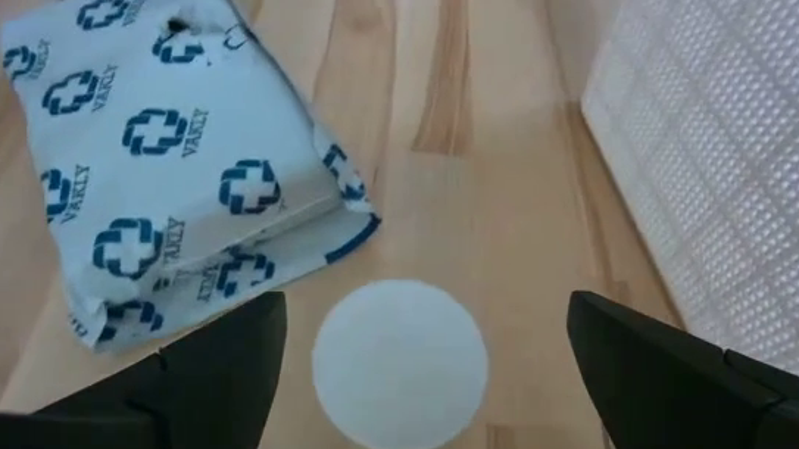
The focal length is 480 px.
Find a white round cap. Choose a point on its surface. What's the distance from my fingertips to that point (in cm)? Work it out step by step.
Where the fingertips would meet: pixel (442, 319), depth ≈ 10.9 cm
White round cap: pixel (399, 351), depth ≈ 12.3 cm
Ahead = object depth − fingertip depth = 12.3 − 10.9 = 1.4 cm
Right of the fingertips ≈ -1.0 cm
Down from the fingertips ≈ 1.1 cm
Total distance = √(ahead² + right² + down²) = √(1.4² + (-1.0)² + 1.1²) = 2.0 cm
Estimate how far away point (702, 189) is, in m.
0.181
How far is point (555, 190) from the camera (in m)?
0.238
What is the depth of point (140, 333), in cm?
18.5
